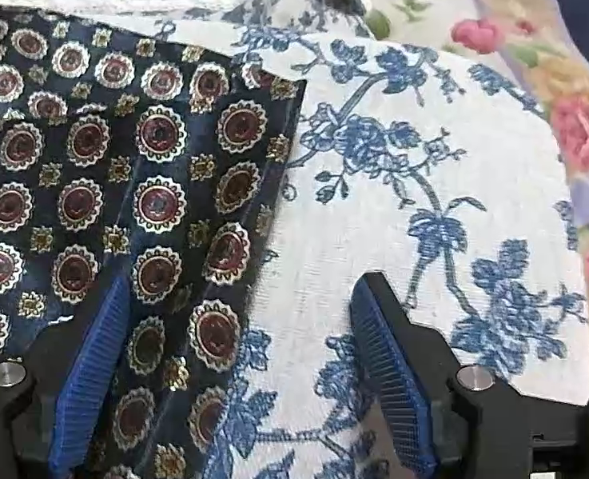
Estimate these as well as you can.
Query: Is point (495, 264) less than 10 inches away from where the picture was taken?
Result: Yes
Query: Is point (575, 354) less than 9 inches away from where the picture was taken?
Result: Yes
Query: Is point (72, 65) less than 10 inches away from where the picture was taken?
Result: Yes
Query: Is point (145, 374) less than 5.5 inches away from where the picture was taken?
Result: Yes
